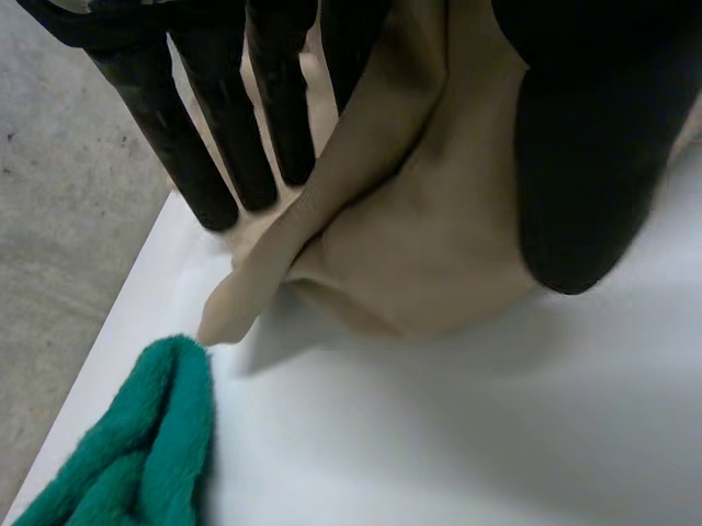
Q: does point (x=116, y=377) sit further than 20 in away from the lens
(Y/N)
A: N.
Q: does point (x=400, y=380) sit further than 14 in away from the lens
(Y/N)
A: N.
Q: does point (x=115, y=403) sit further than 5 in away from the lens
(Y/N)
A: Y.
Q: does point (x=74, y=169) sit further than 10 in away from the lens
(Y/N)
A: Y.
